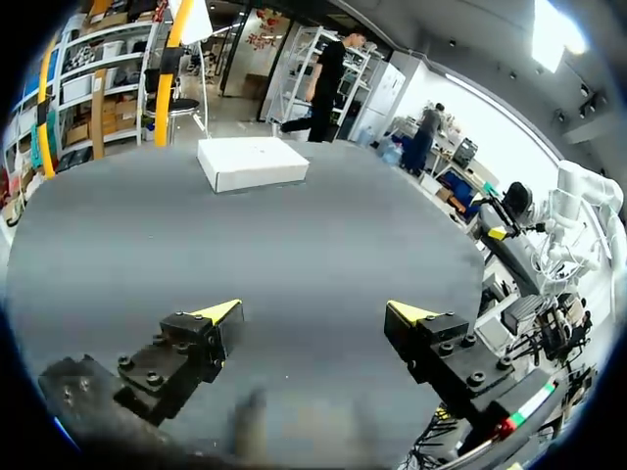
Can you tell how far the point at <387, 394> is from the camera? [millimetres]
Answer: Around 165 millimetres
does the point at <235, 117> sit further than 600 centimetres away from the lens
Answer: No
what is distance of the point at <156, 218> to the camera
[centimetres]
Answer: Around 22.8 centimetres
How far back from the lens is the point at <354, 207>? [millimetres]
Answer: Around 424 millimetres
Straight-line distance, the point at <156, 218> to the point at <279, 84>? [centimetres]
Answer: Around 333.7 centimetres
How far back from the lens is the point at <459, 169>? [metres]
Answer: Around 3.329 metres
